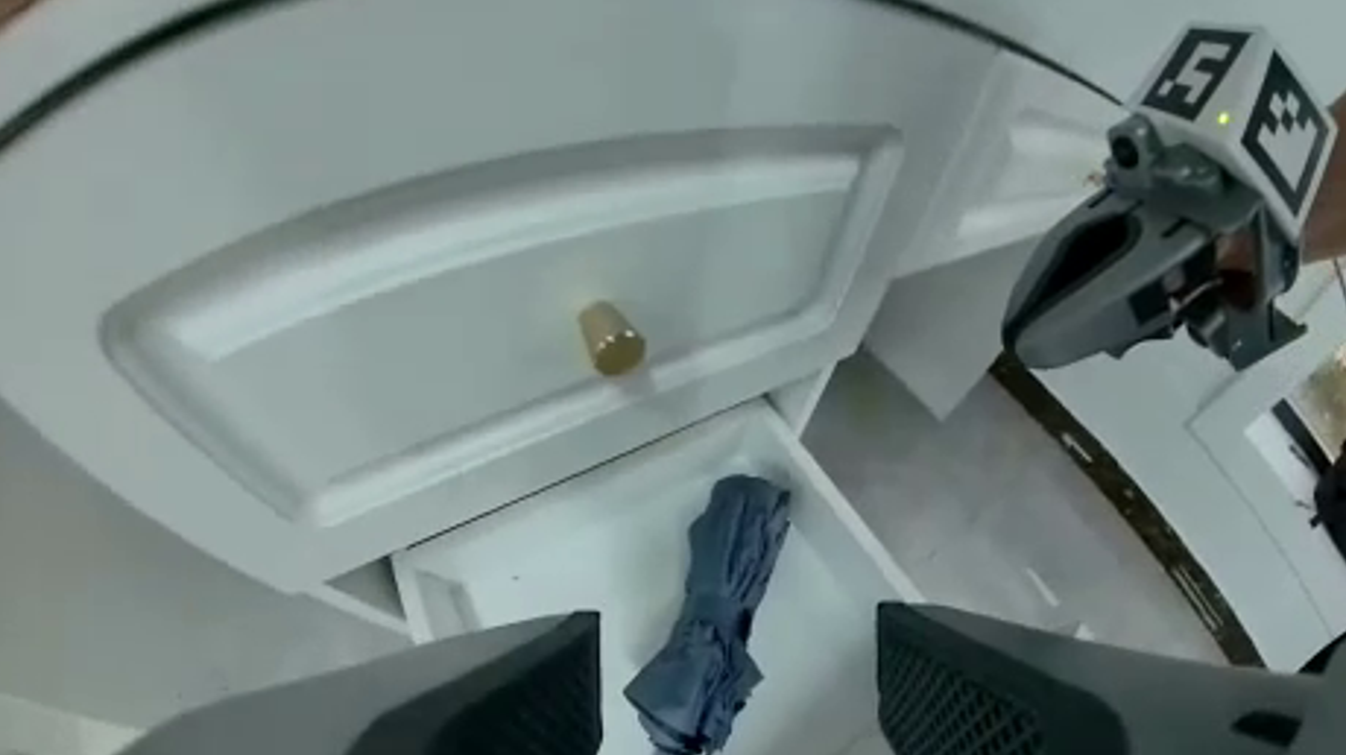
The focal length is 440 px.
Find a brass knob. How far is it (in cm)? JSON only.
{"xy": [613, 343], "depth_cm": 15.0}
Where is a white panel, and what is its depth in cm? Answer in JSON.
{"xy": [396, 320], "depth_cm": 11.4}
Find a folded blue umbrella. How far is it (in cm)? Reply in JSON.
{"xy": [709, 642], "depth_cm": 28.9}
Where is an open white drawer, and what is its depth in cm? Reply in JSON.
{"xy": [838, 671], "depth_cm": 36.1}
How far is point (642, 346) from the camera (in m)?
0.157
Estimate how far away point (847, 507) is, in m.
0.372
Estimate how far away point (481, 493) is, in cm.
20.1
